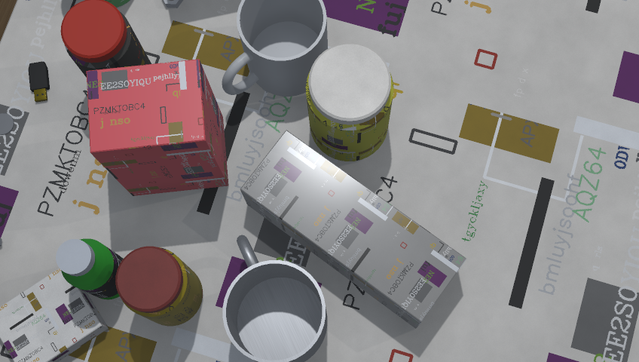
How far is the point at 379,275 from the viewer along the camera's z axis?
2.770 feet

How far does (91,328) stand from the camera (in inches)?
34.64

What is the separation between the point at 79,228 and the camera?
3.057ft

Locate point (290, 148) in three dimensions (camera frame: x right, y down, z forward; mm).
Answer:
(-27, -30, 874)

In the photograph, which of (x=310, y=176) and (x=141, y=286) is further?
(x=310, y=176)

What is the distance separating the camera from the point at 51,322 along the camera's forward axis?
882 millimetres

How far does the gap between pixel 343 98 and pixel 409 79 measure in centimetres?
16.2

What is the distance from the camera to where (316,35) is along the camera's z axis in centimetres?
96.9

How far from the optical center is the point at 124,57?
85.1cm

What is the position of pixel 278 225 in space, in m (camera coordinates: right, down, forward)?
(-0.039, 0.042, 0.908)

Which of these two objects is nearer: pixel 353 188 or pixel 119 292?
pixel 119 292

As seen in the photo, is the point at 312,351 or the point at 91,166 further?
the point at 91,166

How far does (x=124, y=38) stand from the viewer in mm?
838

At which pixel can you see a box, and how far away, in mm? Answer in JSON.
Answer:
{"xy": [352, 228], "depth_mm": 855}

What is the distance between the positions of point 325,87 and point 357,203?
4.44 inches

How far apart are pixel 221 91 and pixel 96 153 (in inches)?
8.19

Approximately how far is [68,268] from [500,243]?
15.97 inches

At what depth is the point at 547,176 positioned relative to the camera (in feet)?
3.06

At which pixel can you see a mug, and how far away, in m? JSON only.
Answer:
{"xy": [278, 39], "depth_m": 0.969}
